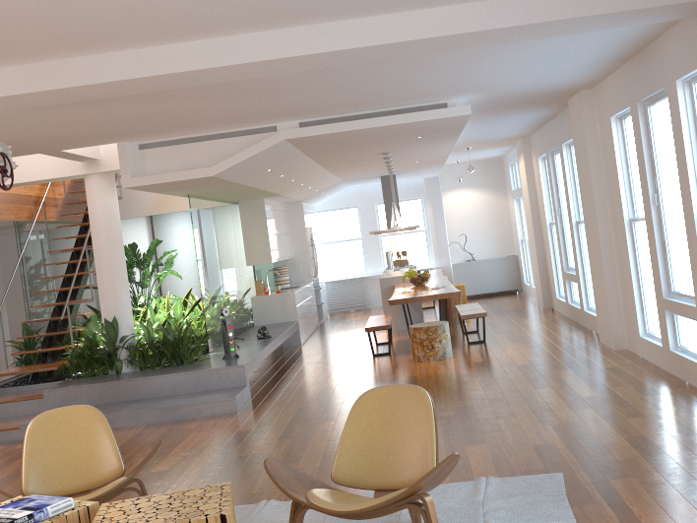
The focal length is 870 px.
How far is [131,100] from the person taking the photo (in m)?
6.39

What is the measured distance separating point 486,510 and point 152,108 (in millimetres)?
4038

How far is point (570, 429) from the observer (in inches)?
237

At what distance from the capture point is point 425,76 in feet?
22.6

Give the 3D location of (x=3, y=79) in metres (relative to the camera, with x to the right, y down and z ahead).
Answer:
(-2.08, -1.10, 5.30)

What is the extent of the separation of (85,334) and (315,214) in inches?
325

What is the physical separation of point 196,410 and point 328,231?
33.8 feet

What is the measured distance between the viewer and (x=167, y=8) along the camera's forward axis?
14.7 ft

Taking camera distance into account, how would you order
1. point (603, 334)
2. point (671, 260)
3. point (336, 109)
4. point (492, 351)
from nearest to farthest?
1. point (671, 260)
2. point (336, 109)
3. point (603, 334)
4. point (492, 351)

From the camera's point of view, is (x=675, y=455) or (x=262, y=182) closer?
(x=675, y=455)

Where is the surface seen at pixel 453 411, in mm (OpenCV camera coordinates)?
(855, 1216, 7136)

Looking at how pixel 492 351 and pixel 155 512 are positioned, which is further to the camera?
pixel 492 351

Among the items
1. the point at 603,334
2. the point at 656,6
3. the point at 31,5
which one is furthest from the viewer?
the point at 603,334

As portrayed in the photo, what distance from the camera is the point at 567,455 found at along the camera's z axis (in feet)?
17.7

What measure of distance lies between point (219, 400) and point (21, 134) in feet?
9.85

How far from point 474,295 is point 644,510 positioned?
528 inches

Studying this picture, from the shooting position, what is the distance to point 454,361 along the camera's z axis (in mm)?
9656

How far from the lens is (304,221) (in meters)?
15.7

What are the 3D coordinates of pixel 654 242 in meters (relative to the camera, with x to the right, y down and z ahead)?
(2.61, -0.16, 7.37)

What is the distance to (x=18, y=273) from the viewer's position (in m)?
14.4

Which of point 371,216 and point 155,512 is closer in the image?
point 155,512

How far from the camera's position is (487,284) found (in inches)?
676

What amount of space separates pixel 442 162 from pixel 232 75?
8760 millimetres
